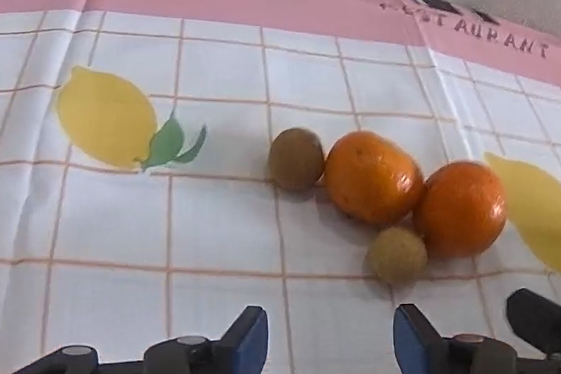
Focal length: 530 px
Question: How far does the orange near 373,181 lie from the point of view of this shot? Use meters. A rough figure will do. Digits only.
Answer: 0.23

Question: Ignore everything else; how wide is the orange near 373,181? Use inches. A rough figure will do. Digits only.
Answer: 2

